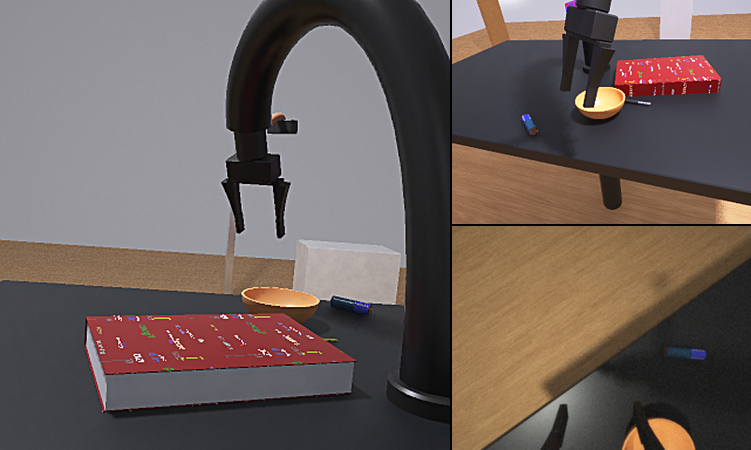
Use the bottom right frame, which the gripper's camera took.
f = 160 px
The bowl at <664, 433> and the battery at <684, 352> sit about 5.5 in from each other.
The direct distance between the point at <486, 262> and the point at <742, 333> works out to 48.5 in.
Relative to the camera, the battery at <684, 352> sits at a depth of 10.3 in.
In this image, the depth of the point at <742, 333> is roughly 11.3 in.
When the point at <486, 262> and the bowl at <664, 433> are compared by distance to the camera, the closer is the bowl at <664, 433>.
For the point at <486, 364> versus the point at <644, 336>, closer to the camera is the point at <644, 336>.
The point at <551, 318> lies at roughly 36.9 in from the camera.
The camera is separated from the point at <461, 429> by 34.4 in.
